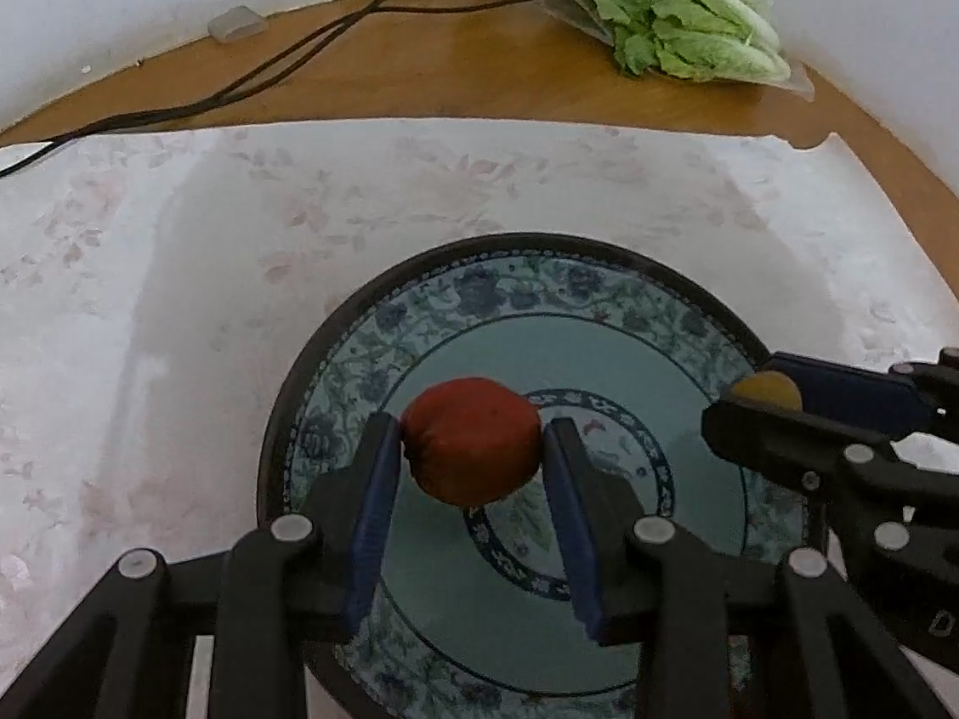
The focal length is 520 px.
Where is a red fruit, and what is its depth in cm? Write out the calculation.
Position in the image: (471, 434)
Endpoints: (460, 378), (485, 504)
Size in the image = √((485 - 460)² + (504 - 378)²) = 128 px
Real size ≈ 3.0 cm
Distance = focal length · real size / size in the image = 520 · 3.0 / 128 = 12.2 cm
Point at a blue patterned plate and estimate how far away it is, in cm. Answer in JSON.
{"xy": [471, 668], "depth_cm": 11.0}
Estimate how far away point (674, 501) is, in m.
0.15
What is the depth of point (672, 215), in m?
0.23
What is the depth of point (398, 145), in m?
0.24
